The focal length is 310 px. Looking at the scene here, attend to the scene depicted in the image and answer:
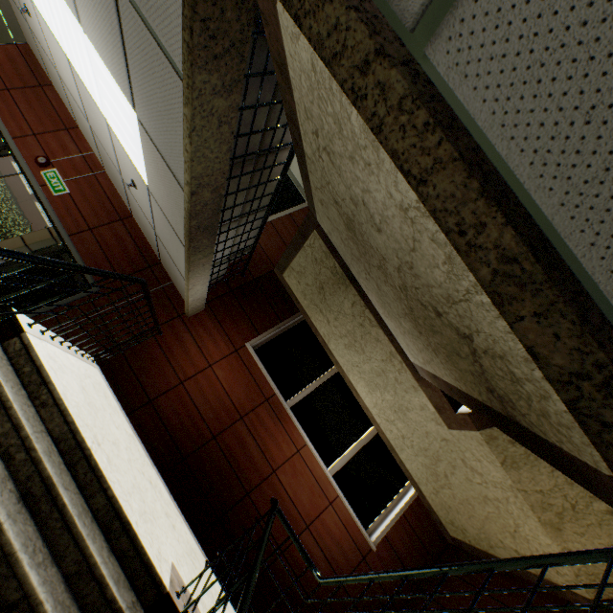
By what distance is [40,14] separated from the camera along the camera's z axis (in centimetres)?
386

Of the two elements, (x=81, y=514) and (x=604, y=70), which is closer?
(x=604, y=70)

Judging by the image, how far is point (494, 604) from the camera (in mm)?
4266

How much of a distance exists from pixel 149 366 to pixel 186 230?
9.52 feet

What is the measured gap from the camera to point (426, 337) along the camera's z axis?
241 centimetres

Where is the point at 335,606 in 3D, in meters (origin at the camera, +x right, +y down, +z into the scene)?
(0.45, 4.58, 4.68)

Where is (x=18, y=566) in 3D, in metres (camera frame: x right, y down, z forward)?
(-1.53, 1.39, 1.63)

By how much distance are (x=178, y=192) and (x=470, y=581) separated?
6745mm

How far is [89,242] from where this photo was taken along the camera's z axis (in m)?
5.07

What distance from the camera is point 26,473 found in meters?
1.99

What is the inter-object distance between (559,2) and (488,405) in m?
1.99

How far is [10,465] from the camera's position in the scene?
197 cm

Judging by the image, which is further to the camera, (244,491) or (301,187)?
(301,187)

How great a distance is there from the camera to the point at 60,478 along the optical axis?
6.89 ft

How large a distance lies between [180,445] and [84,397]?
2.07 m

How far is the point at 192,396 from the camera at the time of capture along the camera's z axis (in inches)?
193

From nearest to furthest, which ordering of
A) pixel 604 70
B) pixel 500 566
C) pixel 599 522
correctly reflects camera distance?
1. pixel 604 70
2. pixel 500 566
3. pixel 599 522

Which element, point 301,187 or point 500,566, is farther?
point 301,187

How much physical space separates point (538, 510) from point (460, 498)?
1.26m

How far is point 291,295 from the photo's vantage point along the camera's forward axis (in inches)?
236

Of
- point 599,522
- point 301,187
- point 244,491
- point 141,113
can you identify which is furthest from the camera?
point 301,187

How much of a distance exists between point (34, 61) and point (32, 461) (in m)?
7.46

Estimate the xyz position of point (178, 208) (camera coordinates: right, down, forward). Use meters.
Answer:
(-1.26, -0.97, 3.02)
